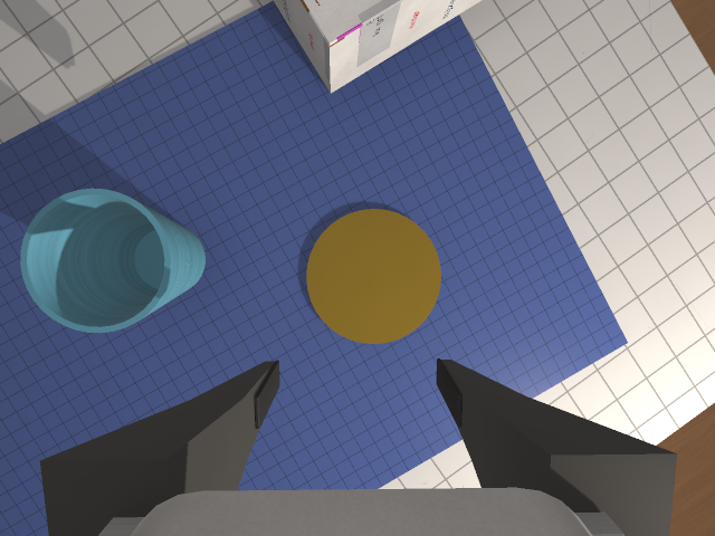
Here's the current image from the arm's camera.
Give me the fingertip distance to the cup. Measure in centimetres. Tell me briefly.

Roughly 17.5 cm.

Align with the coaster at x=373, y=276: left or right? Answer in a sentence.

I'd say right.

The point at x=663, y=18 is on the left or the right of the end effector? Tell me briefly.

Looks like right.

